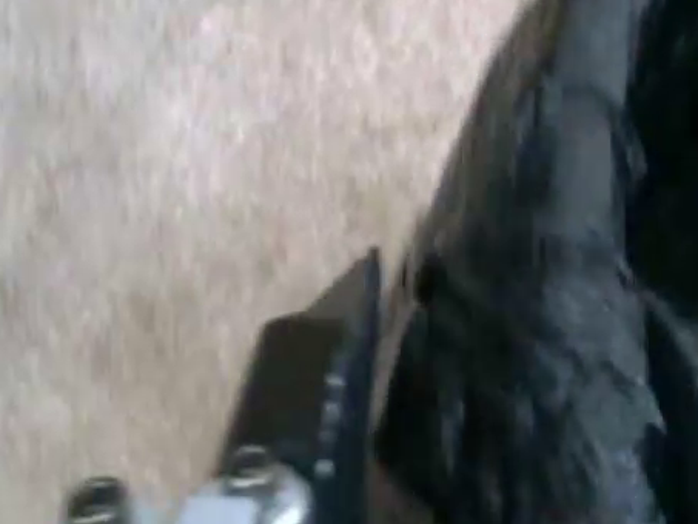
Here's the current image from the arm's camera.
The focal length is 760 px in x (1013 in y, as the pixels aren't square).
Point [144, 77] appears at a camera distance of 42 centimeters.
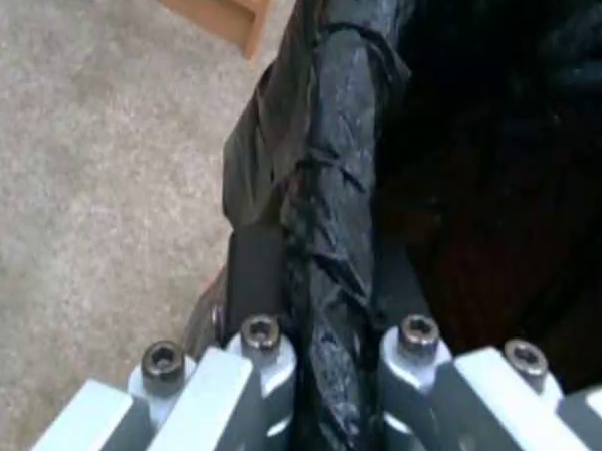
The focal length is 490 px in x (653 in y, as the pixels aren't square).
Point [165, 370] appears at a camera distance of 9 centimeters.
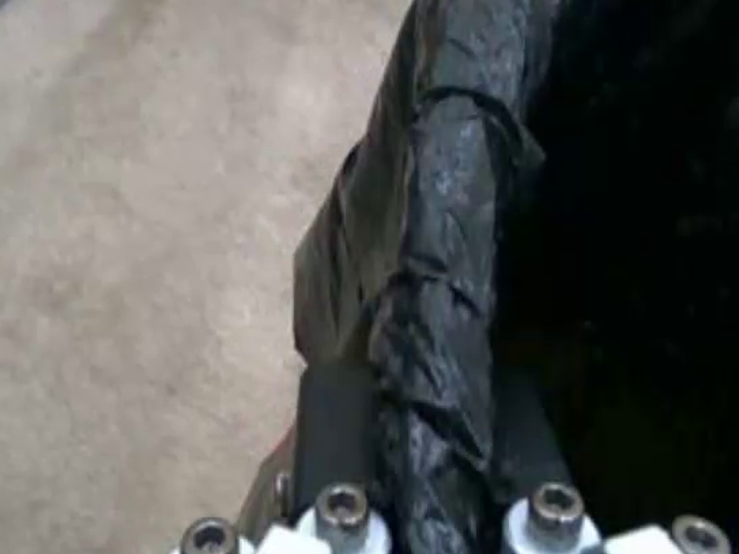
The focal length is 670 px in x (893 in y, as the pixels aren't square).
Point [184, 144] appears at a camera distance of 60 centimeters.
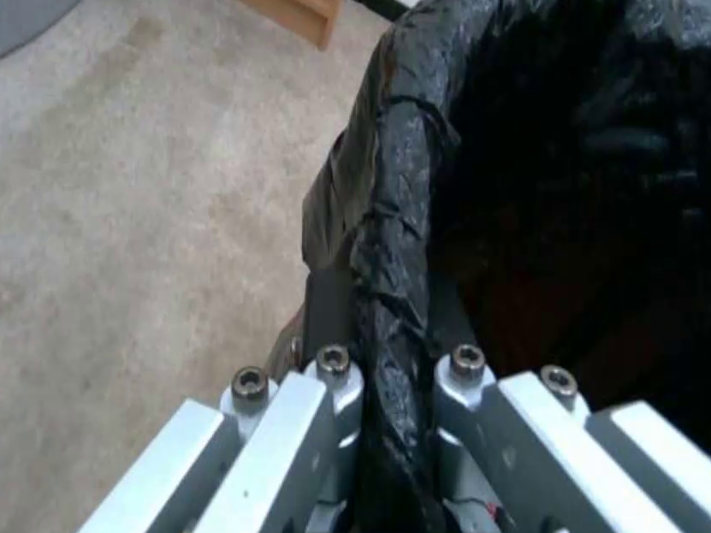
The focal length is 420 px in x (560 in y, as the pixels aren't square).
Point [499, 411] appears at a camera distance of 8 centimeters.
